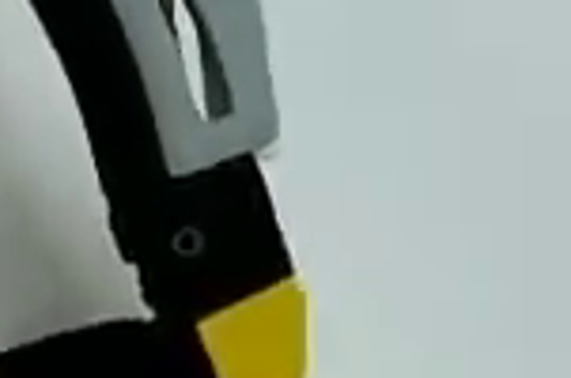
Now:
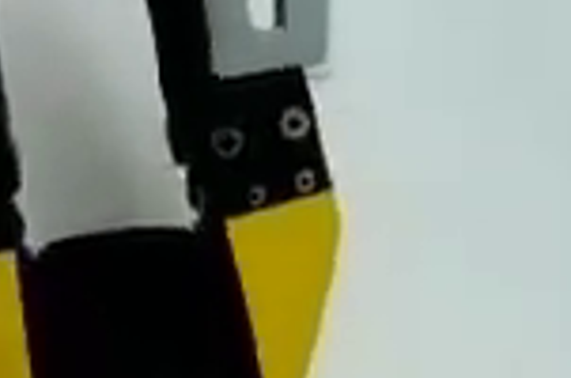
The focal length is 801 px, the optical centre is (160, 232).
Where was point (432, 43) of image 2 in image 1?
[350, 86]
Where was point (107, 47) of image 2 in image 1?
[23, 128]
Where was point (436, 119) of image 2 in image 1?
[366, 165]
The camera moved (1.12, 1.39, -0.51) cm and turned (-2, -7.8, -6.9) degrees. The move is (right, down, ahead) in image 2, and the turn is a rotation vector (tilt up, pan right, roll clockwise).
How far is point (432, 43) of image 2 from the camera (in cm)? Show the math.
In image 1: (350, 86)
Lens distortion: too large to triangulate
Estimated depth ≈ 22.3 cm
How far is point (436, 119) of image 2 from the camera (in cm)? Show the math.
In image 1: (366, 165)
Lens distortion: too large to triangulate
Estimated depth ≈ 20.7 cm
